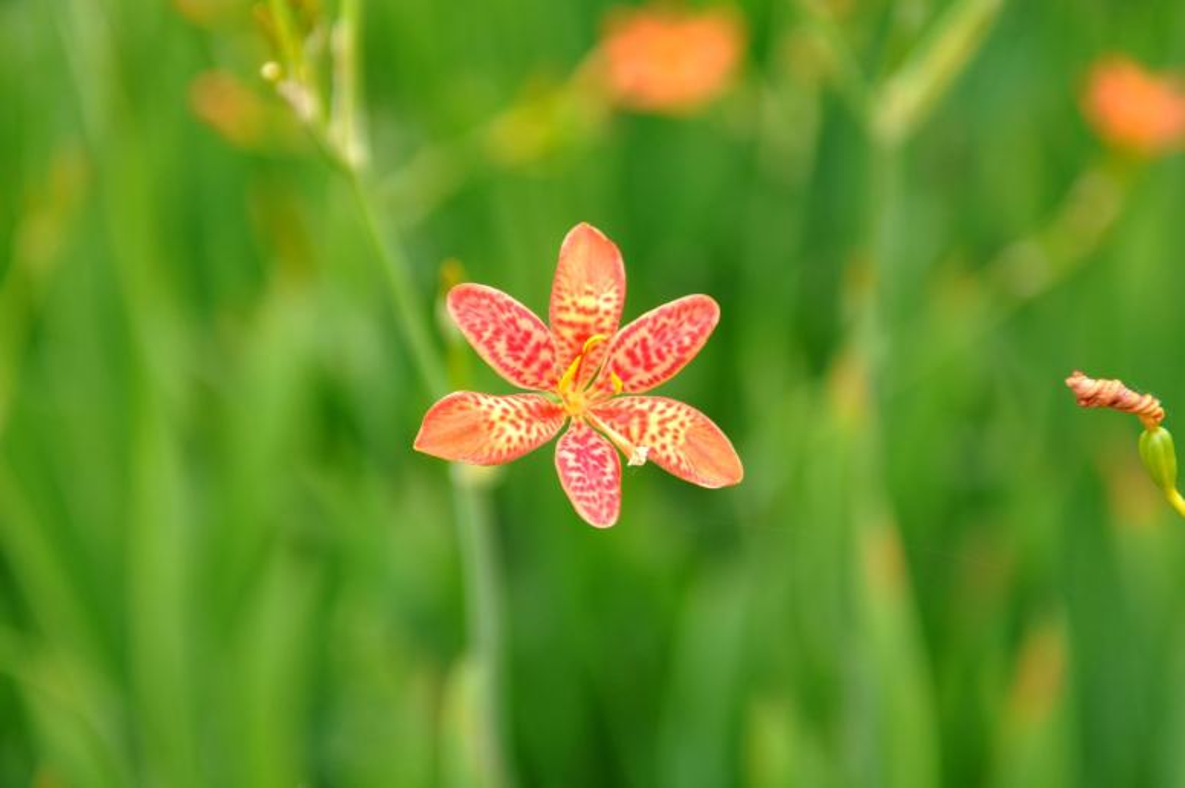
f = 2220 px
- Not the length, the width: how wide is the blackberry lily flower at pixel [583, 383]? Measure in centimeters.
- 5.0 cm or so.
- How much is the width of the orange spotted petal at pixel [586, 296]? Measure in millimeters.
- 11 mm wide.
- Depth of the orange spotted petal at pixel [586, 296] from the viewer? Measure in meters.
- It's roughly 0.354 m from the lens.
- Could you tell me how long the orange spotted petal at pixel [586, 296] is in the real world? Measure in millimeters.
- It's about 25 mm long.
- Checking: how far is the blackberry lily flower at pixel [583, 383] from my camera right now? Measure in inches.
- That's 14.7 in.
